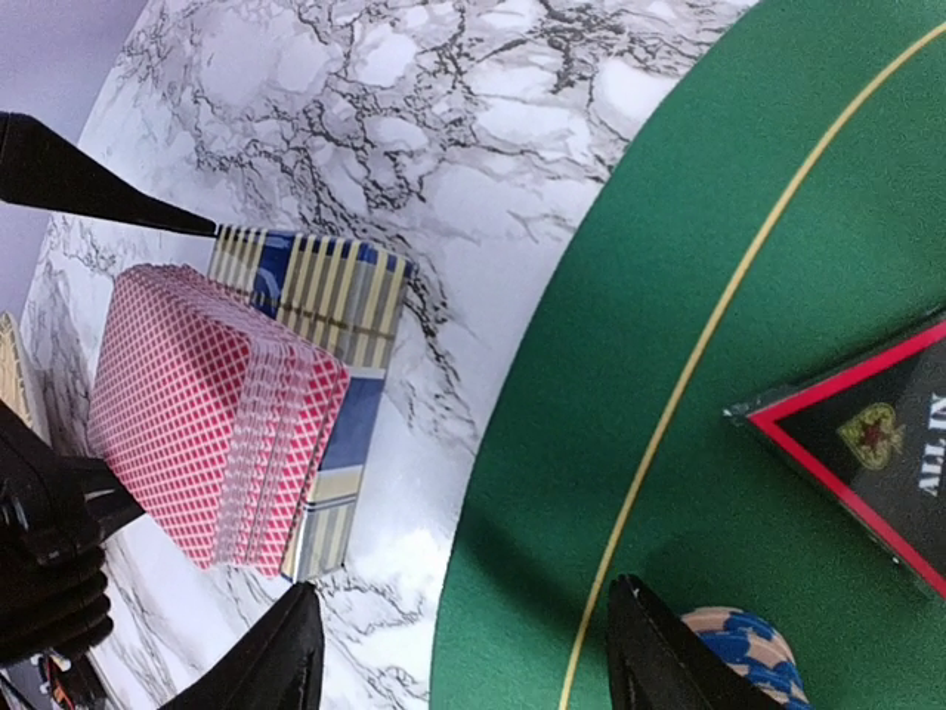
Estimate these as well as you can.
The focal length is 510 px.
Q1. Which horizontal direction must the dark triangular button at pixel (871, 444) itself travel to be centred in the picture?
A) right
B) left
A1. B

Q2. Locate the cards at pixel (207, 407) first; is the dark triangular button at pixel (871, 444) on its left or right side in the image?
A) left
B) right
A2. B

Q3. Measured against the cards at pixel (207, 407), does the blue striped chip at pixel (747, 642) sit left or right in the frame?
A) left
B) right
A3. B

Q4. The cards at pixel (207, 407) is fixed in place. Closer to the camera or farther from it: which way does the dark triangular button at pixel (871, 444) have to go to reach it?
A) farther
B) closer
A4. A

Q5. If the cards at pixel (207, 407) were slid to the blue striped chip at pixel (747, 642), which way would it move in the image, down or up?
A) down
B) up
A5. A

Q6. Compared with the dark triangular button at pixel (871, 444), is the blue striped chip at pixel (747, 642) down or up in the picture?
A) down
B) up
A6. A

